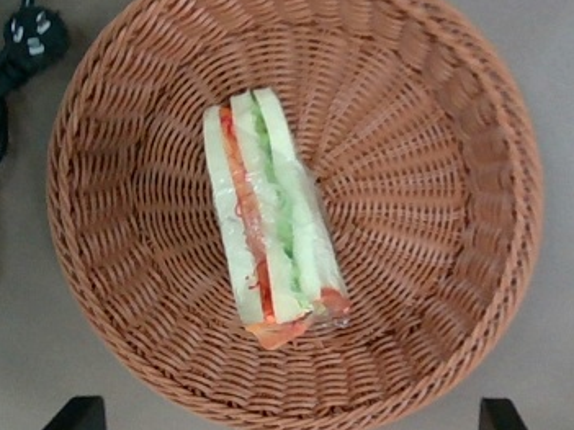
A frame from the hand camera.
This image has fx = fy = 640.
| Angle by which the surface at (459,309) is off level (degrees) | 63 |
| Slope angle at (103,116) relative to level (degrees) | 63 |
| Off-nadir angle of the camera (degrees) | 16 |
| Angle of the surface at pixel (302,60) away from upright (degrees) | 83 |
